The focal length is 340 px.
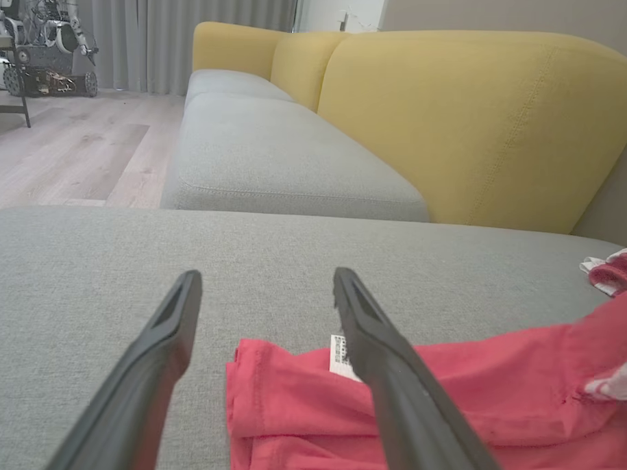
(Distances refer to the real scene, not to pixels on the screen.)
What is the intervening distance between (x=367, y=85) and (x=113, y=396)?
1.25 metres

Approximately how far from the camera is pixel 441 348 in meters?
0.27

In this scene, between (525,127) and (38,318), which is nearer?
(38,318)

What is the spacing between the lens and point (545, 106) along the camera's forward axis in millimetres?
650

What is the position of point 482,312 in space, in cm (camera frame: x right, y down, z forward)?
(15.7, 7.3, 33.3)

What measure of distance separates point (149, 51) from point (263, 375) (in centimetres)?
382.6

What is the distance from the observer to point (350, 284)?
0.328 ft

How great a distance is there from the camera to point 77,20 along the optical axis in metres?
2.53

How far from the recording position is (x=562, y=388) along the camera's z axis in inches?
9.91

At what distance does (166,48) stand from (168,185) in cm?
325.4

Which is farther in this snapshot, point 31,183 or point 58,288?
point 31,183

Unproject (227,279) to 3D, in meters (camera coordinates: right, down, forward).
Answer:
(-0.078, 0.041, 0.299)

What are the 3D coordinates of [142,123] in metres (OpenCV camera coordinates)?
(-1.152, -0.761, 2.160)

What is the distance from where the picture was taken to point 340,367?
21.9cm

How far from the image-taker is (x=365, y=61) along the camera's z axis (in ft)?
3.94

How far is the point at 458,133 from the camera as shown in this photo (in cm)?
77.4

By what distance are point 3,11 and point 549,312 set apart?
385.8cm

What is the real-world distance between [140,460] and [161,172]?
1.63 metres

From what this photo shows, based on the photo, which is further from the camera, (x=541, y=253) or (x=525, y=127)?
(x=525, y=127)

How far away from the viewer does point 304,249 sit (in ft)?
1.23

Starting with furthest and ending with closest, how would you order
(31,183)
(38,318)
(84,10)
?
1. (84,10)
2. (31,183)
3. (38,318)

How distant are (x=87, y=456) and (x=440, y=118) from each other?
35.34 inches

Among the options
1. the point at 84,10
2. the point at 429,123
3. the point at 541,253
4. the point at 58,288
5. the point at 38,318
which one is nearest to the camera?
the point at 38,318
